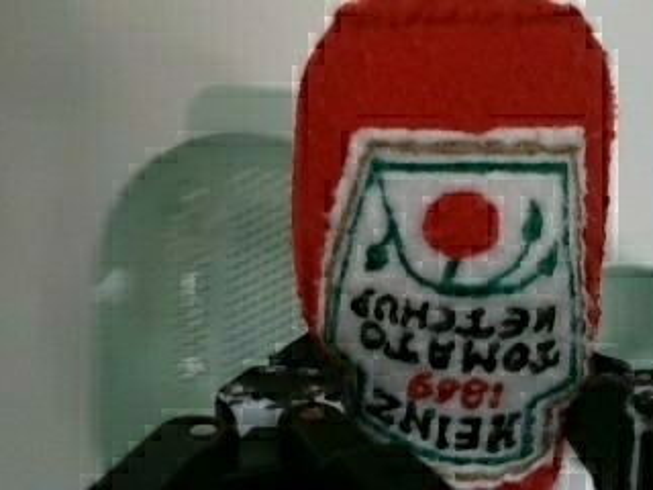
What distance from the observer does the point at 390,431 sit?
7.19 inches

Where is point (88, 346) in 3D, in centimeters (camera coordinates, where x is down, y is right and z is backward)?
(6.0, -14.1, -37.3)

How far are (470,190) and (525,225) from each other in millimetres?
18

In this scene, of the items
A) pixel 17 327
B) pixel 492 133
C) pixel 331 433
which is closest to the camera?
pixel 331 433

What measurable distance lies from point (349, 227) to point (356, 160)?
19mm

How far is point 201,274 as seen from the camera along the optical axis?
1.237 ft

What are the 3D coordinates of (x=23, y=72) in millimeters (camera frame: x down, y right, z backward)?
(-103, -181, -373)

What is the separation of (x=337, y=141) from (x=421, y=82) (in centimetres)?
2.7

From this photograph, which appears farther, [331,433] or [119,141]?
[119,141]

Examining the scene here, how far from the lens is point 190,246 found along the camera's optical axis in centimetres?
37.7

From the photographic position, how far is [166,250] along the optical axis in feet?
1.234

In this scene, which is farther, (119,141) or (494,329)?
(119,141)

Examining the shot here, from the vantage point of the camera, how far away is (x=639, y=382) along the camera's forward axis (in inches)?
5.11

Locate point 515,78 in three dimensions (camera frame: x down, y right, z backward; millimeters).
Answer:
(-44, 50, -168)

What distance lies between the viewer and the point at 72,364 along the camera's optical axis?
14.64 inches

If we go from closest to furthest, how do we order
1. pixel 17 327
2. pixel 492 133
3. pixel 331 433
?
pixel 331 433 < pixel 492 133 < pixel 17 327

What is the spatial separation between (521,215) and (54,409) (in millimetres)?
311

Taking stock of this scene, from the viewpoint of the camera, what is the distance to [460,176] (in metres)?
0.169

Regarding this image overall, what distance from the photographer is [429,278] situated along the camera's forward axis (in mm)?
174

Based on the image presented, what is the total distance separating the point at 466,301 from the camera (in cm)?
17.4

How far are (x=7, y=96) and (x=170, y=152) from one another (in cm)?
10.1

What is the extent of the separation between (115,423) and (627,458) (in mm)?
317

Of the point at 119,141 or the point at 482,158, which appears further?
the point at 119,141
